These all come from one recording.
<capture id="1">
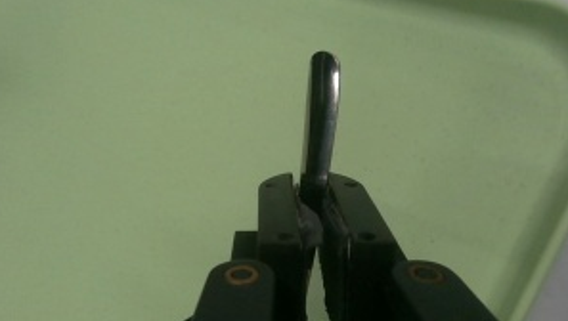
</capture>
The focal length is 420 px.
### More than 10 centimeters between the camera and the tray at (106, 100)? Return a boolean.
true

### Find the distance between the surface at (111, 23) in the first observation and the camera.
23.3 centimeters

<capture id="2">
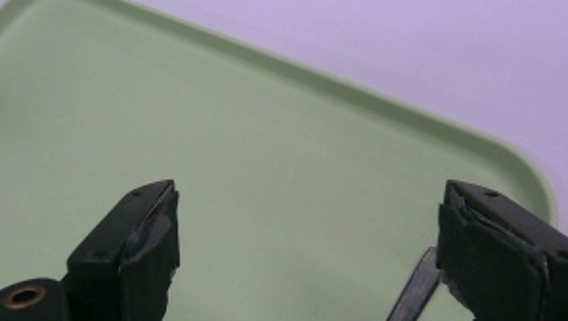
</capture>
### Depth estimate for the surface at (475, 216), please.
8.8 centimeters

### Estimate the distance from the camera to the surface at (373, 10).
24.1 centimeters

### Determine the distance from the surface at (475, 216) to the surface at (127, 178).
18.6 centimeters

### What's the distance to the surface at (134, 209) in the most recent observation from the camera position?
8.5 centimeters

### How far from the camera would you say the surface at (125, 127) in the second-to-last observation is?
20.8 centimeters

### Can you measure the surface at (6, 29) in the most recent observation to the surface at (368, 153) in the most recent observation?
29.3 centimeters

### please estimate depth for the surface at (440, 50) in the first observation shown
15.4 centimeters

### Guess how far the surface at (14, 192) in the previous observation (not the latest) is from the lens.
22.8 centimeters

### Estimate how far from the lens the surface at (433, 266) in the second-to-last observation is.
7.5 centimeters

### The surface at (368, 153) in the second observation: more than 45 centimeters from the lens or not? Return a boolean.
false

